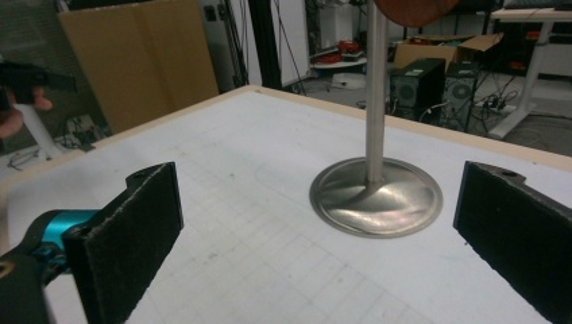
depth margin the spot at (78,134) over the spot at (316,203): 1.66 m
nearer of the spot at (538,31) and the spot at (346,231): the spot at (346,231)
farther target (the spot at (494,65), the spot at (447,243)): the spot at (494,65)
the spot at (77,127) camera distance: 2.05 m
distance between the spot at (447,243) and the spot at (78,134): 2.35 m
